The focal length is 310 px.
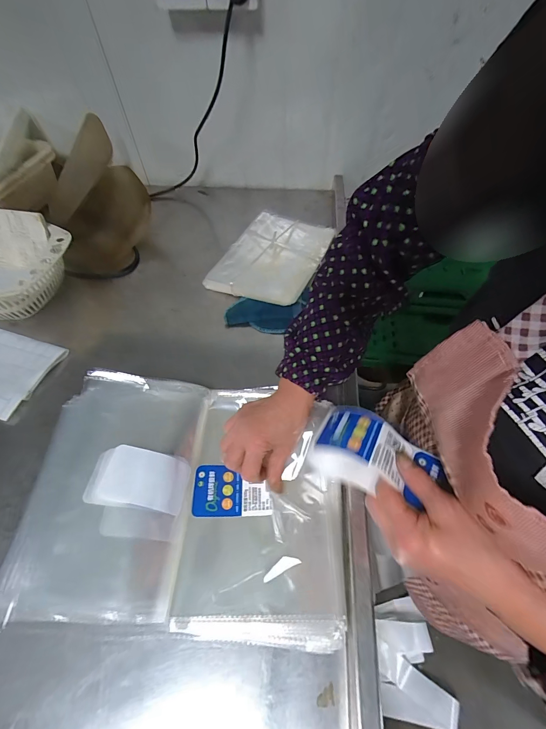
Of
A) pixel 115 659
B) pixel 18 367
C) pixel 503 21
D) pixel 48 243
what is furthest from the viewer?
pixel 503 21

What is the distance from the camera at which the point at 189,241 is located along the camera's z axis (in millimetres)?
675

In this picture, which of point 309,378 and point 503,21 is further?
point 503,21

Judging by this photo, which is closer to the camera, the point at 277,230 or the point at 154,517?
the point at 154,517

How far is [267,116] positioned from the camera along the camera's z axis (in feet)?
2.444

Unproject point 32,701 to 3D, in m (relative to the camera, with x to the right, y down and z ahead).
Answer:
(-0.234, 0.327, 0.298)

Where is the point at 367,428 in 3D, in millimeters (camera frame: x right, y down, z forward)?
(97, 66, 314)

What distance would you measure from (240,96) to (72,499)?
31.39 inches

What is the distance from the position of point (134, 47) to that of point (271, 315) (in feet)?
2.139

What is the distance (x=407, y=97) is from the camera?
26.73 inches

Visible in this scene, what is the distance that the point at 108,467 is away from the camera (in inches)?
14.13

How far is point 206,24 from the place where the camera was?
1.854ft

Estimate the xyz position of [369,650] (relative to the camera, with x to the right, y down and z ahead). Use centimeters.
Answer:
(8.8, 26.2, 28.2)

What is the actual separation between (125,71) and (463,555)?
108.7 cm

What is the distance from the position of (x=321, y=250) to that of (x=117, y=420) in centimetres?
50.0

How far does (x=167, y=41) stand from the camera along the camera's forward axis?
60.5 centimetres

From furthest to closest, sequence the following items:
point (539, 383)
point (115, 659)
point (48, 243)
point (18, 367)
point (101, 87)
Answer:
1. point (101, 87)
2. point (48, 243)
3. point (18, 367)
4. point (115, 659)
5. point (539, 383)

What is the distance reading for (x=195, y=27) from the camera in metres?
0.564

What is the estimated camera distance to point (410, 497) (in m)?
0.286

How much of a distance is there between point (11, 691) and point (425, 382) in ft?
1.636

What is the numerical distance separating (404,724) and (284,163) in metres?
1.504

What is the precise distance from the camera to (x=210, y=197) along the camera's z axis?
784 millimetres
